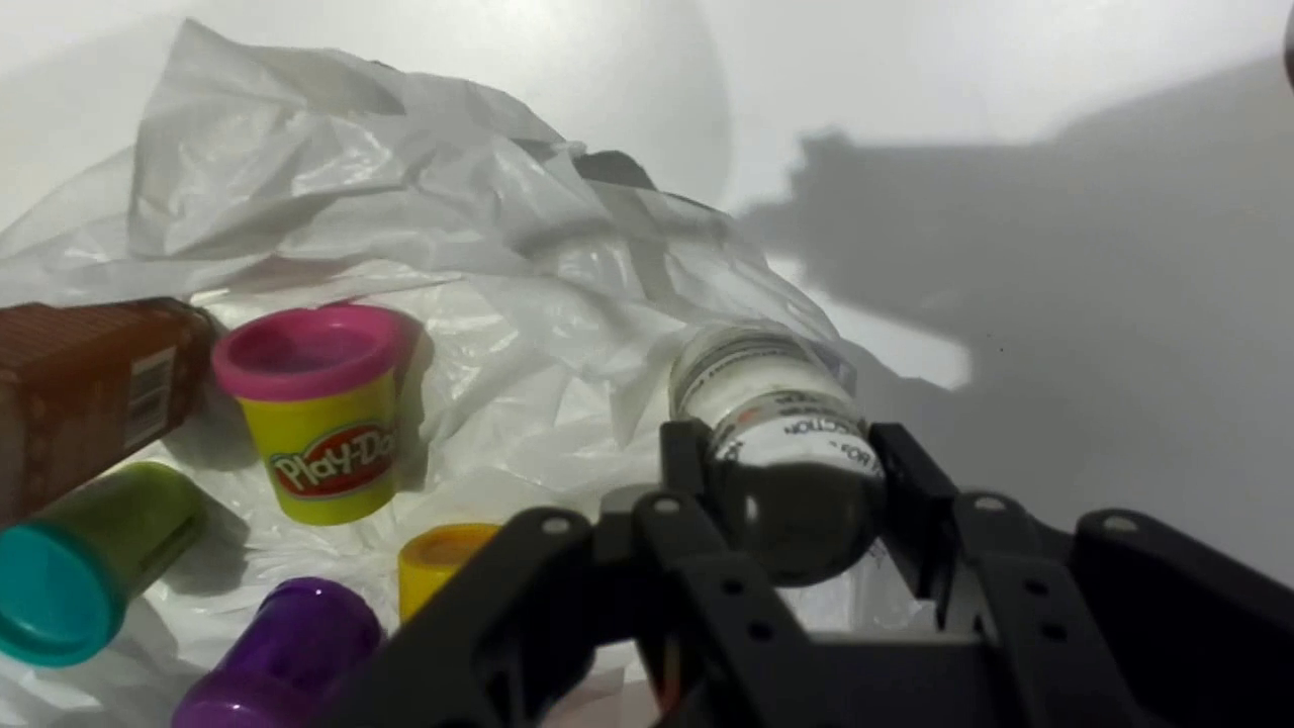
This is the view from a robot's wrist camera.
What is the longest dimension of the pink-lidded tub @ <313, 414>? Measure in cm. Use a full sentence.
At full length, the pink-lidded tub @ <313, 414> measures close to 6.4 centimetres.
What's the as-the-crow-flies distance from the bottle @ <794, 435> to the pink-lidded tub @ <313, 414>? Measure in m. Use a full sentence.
Measured in 3D, the distance from the bottle @ <794, 435> to the pink-lidded tub @ <313, 414> is 0.134 metres.
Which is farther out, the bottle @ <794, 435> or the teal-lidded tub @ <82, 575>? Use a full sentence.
For the bottle @ <794, 435> versus the teal-lidded tub @ <82, 575>, the deeper object is the teal-lidded tub.
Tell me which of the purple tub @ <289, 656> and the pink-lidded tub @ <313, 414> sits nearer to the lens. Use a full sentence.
In the comparison between the purple tub @ <289, 656> and the pink-lidded tub @ <313, 414>, the closer to the camera is the pink-lidded tub.
